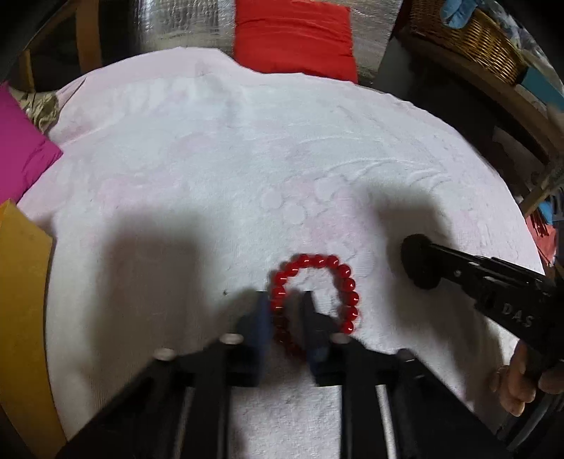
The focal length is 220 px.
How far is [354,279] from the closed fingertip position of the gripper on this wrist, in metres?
0.049

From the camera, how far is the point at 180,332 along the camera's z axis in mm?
105

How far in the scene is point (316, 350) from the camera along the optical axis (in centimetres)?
7.5

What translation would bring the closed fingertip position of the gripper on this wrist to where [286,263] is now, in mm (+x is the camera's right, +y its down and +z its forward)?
(3, -22, 5)

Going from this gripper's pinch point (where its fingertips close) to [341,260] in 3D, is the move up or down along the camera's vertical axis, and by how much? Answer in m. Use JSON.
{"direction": "up", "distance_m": 0.023}

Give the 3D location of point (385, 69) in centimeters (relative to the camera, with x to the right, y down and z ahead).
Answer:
(46.3, -76.8, 64.7)

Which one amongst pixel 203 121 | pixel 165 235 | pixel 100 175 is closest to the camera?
pixel 165 235

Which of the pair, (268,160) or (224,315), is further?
(268,160)

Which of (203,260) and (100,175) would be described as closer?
(203,260)

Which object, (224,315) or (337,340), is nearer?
(337,340)

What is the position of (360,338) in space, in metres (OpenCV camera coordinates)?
(0.047, 0.057, 0.115)

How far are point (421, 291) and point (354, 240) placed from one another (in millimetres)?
65

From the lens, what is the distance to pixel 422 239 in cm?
13.5

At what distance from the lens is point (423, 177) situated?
204 mm

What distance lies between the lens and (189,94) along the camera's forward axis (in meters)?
0.265

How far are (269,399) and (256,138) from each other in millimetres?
218

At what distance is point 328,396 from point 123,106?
18.96 inches

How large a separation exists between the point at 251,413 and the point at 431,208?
8.86 inches

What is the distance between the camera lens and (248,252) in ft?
0.448

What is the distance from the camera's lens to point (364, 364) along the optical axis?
0.063 metres

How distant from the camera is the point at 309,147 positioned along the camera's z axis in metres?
0.201

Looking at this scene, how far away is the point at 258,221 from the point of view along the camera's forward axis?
0.149m

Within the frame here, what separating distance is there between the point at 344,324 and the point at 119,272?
14.8 centimetres

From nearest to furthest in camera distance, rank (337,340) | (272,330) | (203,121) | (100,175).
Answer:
1. (337,340)
2. (272,330)
3. (100,175)
4. (203,121)

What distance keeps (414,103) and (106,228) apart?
123.2 cm

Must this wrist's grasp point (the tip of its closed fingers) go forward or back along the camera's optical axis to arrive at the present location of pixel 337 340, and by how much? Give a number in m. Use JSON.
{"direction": "back", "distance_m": 0.052}

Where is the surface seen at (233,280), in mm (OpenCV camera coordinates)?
(-29, 23, 126)
